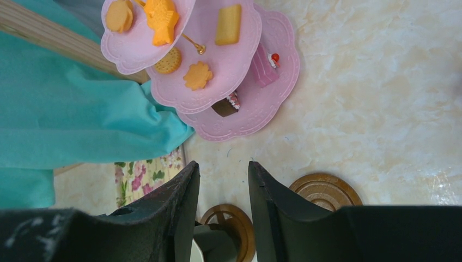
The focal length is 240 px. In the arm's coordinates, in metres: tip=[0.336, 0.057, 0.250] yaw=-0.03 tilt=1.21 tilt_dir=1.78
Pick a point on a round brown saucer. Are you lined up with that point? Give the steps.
Round brown saucer: pixel (320, 186)
Spot straight below the gripper: (311, 183)
Offset right in the image ≈ 0.012 m
Offset up in the image ≈ -0.007 m
Image right, in the arm's axes = (cos(yaw), sin(yaw)) = (cos(-0.03), sin(-0.03)) = (1.000, -0.030)
Image up, in the arm's axes = (-sin(yaw), cos(yaw)) = (0.030, 1.000)
Move = offset right × image right + offset up × image up = 0.012 × (1.000, -0.030) + (-0.007) × (0.030, 1.000) = (0.012, -0.007) m
Goal = tip + move = (0.336, 0.057) + (0.012, -0.007) = (0.348, 0.050) m
Length of the move = √(0.012² + (-0.007)²) = 0.014 m
Lined up (within 0.02 m)? 0.014 < 0.02, so yes
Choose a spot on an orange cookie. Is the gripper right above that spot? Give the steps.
Orange cookie: pixel (199, 75)
Spot straight below the gripper: (311, 183)
Offset right in the image ≈ -0.113 m
Offset up in the image ≈ 0.147 m
Image right, in the arm's axes = (cos(yaw), sin(yaw)) = (cos(-0.03), sin(-0.03)) = (1.000, -0.030)
Image up, in the arm's axes = (-sin(yaw), cos(yaw)) = (0.030, 1.000)
Move = offset right × image right + offset up × image up = -0.113 × (1.000, -0.030) + 0.147 × (0.030, 1.000) = (-0.109, 0.150) m
Goal = tip + move = (0.336, 0.057) + (-0.109, 0.150) = (0.227, 0.207) m
Length of the move = √((-0.109)² + 0.150²) = 0.185 m
Lined up (within 0.02 m)? 0.185 ≥ 0.02, so no
